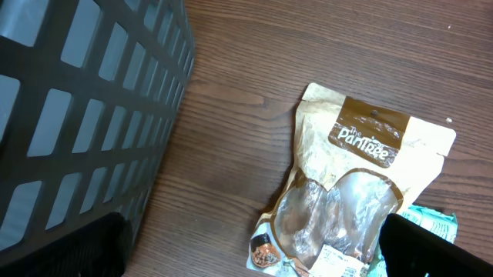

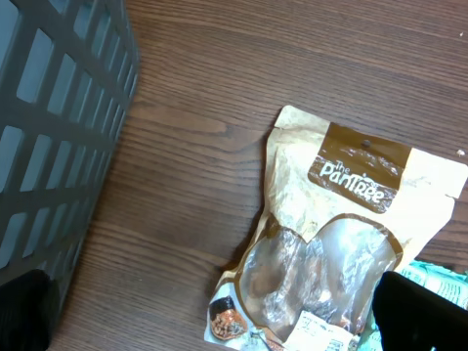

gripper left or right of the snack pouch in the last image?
Left.
